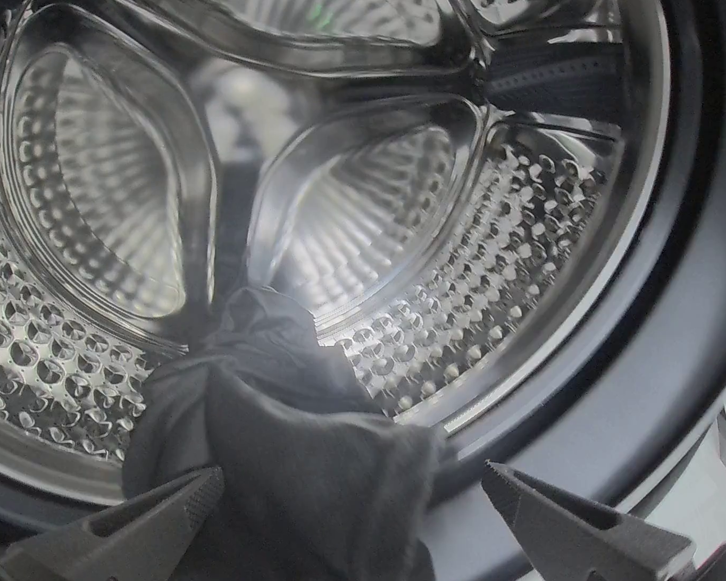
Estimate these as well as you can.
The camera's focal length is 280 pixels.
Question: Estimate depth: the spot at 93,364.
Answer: It's about 17.9 centimetres away.

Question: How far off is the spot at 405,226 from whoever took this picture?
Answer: Estimated at 33.9 centimetres.

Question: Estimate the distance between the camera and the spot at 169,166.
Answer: It's roughly 18.8 centimetres from the lens.

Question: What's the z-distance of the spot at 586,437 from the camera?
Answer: 9.0 centimetres.

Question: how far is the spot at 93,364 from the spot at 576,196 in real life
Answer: It's about 46.5 centimetres.

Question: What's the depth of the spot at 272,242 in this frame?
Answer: I'd estimate 25.9 centimetres.

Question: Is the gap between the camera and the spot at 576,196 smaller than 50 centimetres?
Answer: yes

